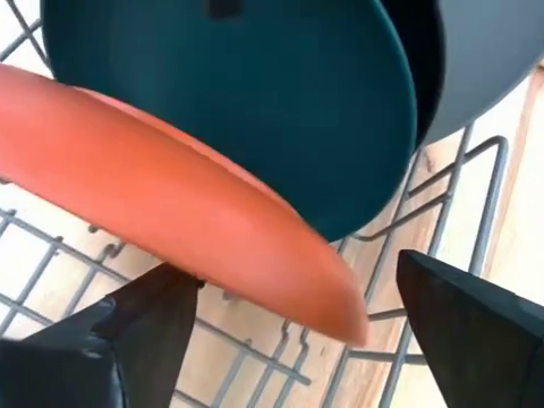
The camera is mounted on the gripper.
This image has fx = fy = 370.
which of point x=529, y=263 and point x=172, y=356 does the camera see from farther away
Point x=529, y=263.
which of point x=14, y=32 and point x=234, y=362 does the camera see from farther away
Point x=14, y=32.
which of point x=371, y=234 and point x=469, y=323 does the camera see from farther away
Point x=371, y=234.
